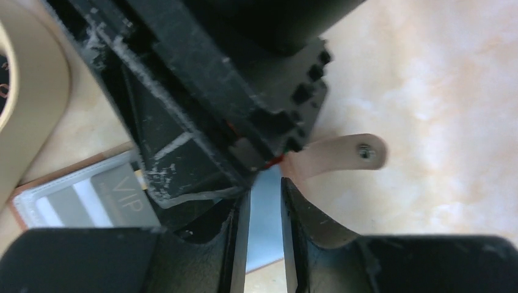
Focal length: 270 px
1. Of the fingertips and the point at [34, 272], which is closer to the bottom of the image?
the point at [34, 272]
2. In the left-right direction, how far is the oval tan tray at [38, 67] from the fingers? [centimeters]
left by 10.0 cm
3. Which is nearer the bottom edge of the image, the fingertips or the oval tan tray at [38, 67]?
the fingertips
